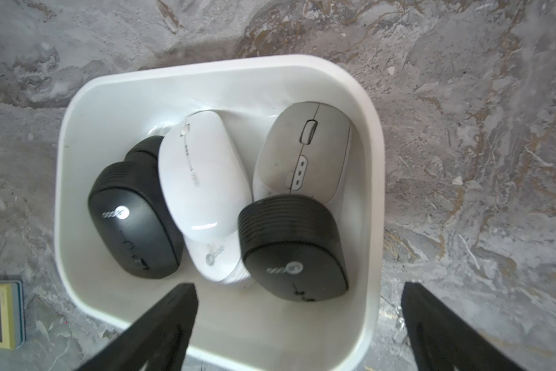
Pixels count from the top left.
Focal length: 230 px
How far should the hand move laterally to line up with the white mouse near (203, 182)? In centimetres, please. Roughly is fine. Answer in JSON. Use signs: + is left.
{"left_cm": 7}
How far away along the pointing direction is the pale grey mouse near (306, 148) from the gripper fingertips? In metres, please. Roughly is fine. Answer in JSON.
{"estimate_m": 0.08}
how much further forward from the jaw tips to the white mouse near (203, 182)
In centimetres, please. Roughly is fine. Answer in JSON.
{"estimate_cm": 7}
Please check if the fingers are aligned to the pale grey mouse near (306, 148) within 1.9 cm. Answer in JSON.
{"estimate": false}
